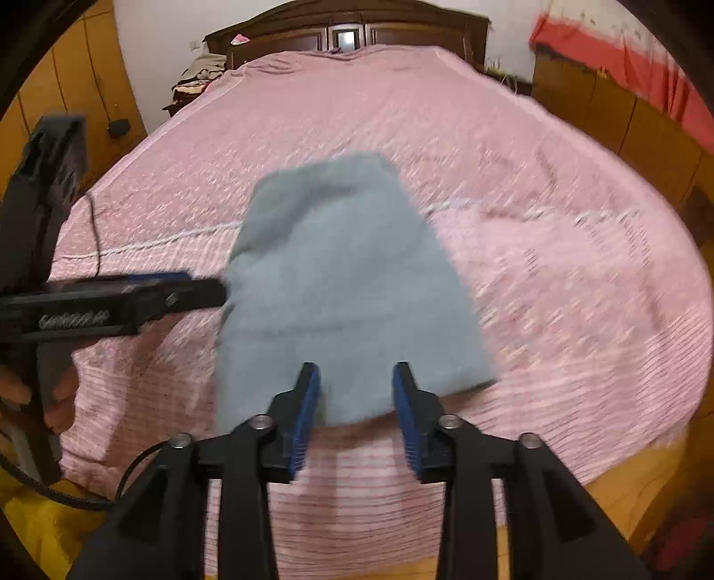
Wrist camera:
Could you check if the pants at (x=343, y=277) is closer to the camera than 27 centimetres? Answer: yes
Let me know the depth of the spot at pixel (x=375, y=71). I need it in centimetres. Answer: Roughly 82.4 centimetres.
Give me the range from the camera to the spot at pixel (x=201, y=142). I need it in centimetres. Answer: Looks like 44.9 centimetres.
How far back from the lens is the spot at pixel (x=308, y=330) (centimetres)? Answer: About 16.2 centimetres.
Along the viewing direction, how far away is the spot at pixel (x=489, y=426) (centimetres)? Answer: 14.4 centimetres, roughly.
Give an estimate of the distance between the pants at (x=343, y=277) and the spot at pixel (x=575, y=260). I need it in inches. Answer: I get 8.4 inches.
